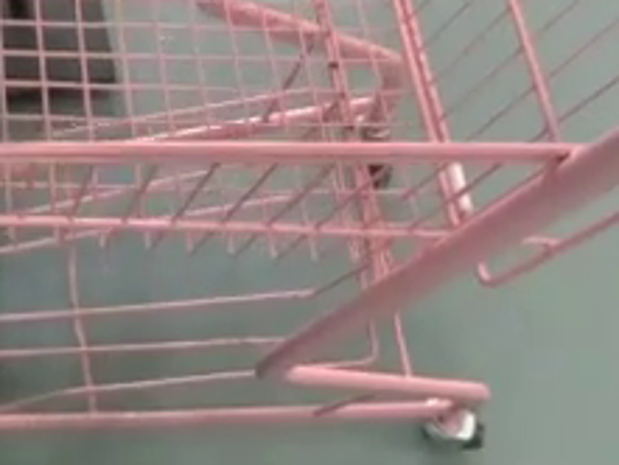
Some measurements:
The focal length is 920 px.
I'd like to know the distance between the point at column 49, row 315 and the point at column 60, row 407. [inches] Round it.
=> 4 in
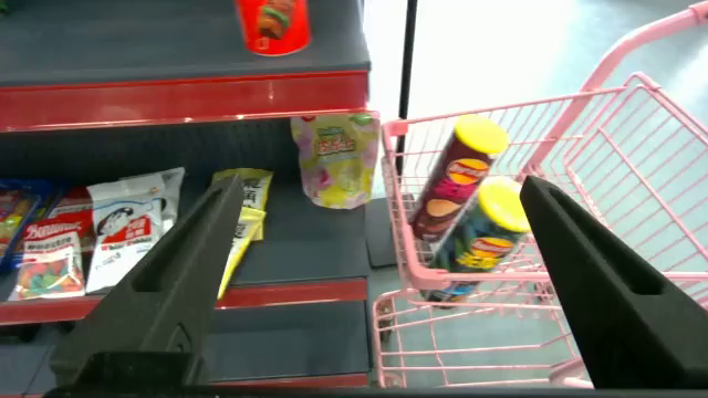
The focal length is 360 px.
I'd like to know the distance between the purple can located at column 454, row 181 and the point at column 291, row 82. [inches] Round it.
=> 10 in
